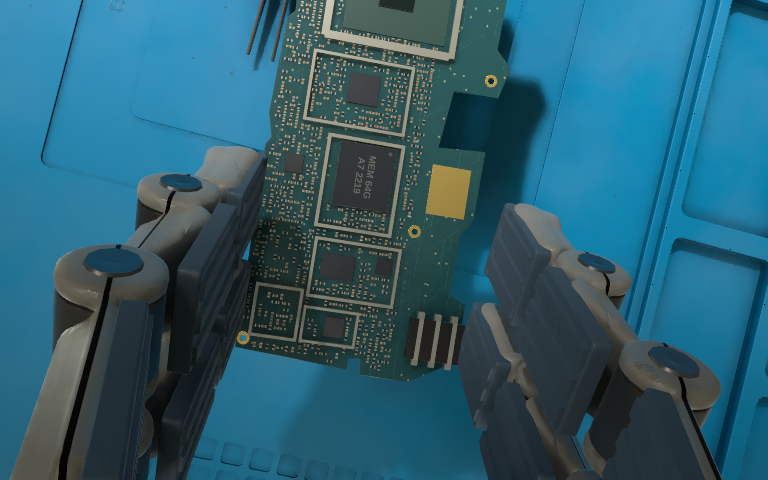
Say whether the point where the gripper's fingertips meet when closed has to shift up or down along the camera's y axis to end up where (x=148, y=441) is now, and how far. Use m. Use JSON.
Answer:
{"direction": "down", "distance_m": 0.017}

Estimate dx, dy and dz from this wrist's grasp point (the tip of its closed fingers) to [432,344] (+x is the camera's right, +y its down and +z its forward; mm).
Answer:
(16, 13, 25)

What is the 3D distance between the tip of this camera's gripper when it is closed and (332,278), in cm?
2.6

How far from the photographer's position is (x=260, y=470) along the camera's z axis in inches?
8.69

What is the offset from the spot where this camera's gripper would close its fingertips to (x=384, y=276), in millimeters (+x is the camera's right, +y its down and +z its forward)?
(3, -5, 26)

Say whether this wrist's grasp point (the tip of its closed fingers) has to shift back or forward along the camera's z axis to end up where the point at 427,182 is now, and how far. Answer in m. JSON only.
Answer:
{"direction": "forward", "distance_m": 0.027}

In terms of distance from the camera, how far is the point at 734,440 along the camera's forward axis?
233mm

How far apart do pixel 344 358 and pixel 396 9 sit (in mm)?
93

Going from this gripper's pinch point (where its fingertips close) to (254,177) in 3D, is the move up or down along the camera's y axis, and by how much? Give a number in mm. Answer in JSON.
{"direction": "up", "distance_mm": 27}

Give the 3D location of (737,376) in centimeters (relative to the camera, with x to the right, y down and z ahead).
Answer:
(12.7, 4.9, 23.7)

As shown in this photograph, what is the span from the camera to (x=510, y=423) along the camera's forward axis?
130 millimetres

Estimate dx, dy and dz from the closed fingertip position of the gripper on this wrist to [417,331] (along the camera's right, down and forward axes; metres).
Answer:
(0.012, 0.010, 0.024)

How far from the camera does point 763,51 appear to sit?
239 mm

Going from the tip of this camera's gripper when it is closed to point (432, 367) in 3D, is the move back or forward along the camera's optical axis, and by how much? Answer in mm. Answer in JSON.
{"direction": "forward", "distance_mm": 26}

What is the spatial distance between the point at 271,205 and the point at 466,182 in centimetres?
5.2

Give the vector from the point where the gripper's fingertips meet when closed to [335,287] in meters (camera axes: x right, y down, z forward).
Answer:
(-0.009, -0.002, 0.025)

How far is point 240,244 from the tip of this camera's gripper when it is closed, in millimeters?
32

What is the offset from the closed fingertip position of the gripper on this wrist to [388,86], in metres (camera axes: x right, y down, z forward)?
(0.004, -0.055, 0.026)

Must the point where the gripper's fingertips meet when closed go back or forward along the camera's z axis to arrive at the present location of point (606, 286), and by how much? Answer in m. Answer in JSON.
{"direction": "back", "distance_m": 0.022}

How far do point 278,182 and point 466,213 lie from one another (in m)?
0.050
